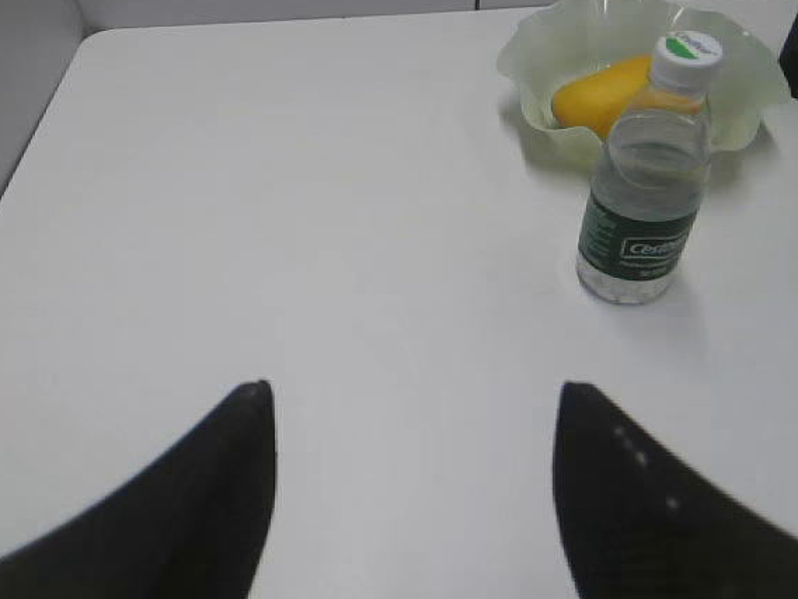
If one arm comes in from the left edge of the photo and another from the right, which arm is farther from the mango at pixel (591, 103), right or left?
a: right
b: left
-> b
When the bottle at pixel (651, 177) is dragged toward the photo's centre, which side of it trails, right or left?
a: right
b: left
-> a
